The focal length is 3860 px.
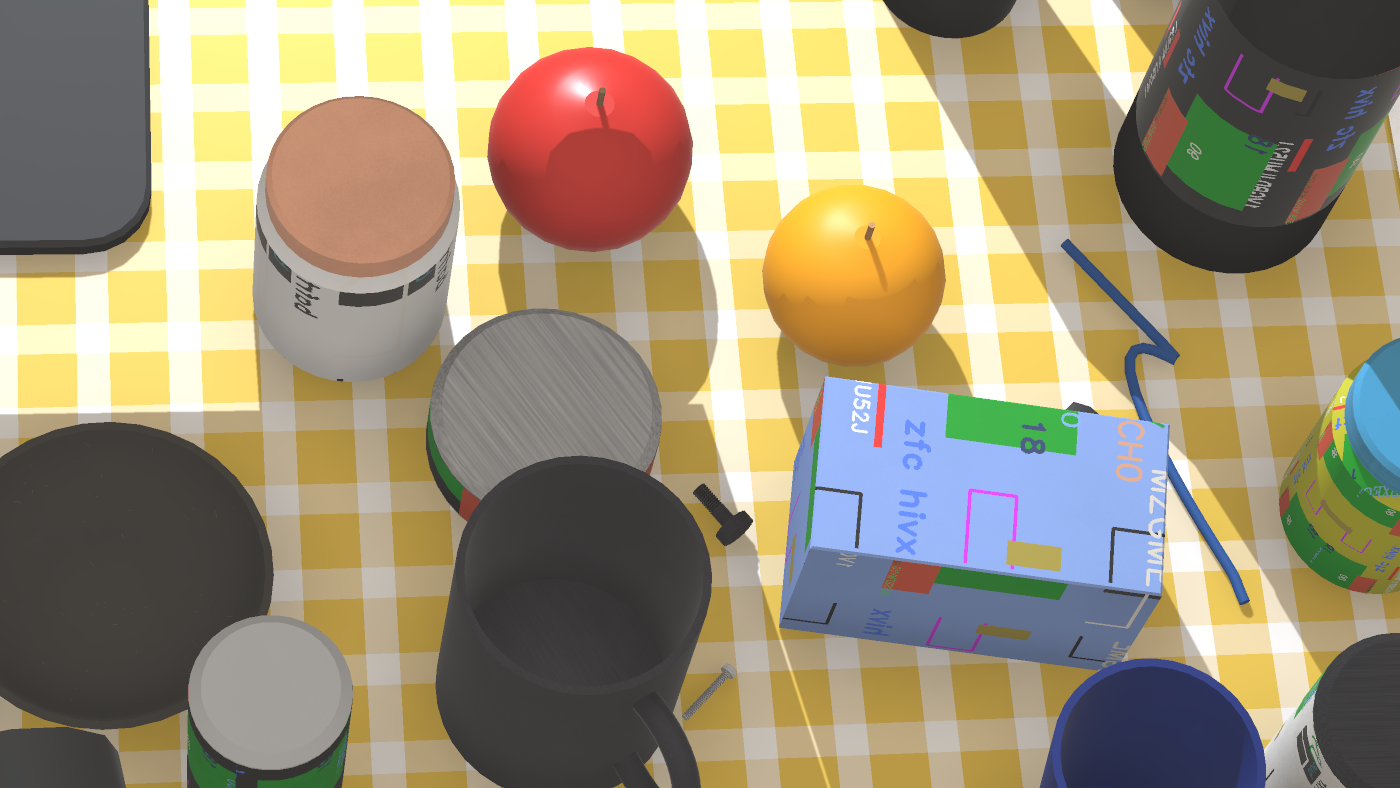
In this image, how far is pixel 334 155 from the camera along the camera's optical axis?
136.6 cm

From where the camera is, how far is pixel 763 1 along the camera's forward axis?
1.53 metres

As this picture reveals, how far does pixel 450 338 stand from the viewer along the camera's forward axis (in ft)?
4.77

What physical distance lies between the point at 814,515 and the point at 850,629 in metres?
0.07

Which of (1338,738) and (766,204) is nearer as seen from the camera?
(1338,738)

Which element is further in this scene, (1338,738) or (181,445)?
(181,445)

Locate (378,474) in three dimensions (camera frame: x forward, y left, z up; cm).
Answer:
(142.7, 11.9, -3.0)

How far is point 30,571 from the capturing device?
1.39m

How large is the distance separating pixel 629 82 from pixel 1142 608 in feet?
0.89

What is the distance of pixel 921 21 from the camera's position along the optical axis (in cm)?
152.9

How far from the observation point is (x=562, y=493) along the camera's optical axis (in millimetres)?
1341

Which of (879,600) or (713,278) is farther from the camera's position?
(713,278)

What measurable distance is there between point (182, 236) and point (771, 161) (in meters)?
0.23

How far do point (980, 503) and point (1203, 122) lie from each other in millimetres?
174

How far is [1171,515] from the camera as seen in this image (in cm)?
146.0

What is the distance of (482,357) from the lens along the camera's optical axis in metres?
1.41

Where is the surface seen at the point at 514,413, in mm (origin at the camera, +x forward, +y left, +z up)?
(1405, 67, -7)

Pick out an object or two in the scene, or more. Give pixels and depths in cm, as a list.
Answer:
- box [973,515]: 136.3 cm
